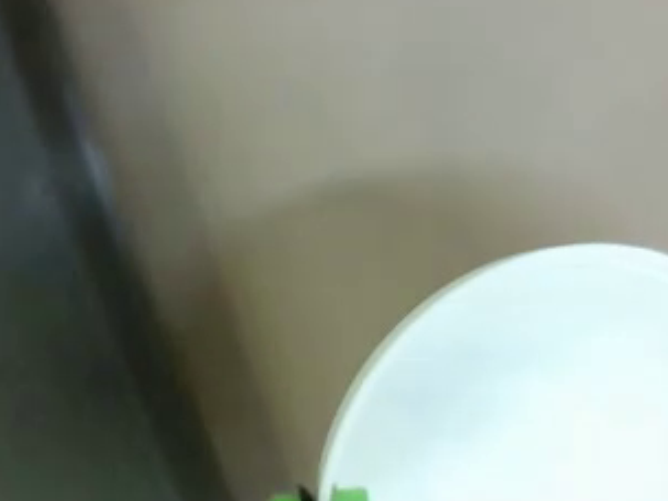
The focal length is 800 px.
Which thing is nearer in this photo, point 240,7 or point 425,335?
point 425,335

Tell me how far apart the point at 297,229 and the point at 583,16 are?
10.6cm

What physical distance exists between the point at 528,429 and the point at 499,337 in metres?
0.024

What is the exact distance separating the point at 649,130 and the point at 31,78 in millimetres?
184

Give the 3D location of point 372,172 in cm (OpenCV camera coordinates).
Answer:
(1.1, -2.2, 22.4)

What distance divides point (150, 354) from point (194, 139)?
0.063 metres

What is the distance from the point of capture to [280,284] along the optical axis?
229mm

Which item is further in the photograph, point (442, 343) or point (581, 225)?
point (581, 225)

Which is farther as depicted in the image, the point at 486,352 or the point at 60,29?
the point at 60,29

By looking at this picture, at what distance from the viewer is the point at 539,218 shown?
23.6 cm

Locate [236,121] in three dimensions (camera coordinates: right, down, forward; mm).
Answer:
(-27, -35, 215)

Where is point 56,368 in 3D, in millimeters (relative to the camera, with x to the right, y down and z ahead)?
(-81, 35, 221)

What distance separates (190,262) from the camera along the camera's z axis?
0.731 feet

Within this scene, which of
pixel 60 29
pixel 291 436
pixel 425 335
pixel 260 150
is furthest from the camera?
pixel 291 436

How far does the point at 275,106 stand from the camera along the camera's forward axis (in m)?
0.215

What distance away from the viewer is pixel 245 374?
23.4 cm

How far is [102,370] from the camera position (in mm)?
224

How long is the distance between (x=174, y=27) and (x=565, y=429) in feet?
0.463

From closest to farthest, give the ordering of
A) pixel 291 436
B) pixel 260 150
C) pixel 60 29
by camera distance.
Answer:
pixel 60 29
pixel 260 150
pixel 291 436

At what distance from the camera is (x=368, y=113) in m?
0.220

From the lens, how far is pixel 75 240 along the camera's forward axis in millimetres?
213

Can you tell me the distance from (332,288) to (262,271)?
0.070ft

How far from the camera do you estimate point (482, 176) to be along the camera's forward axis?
230 mm
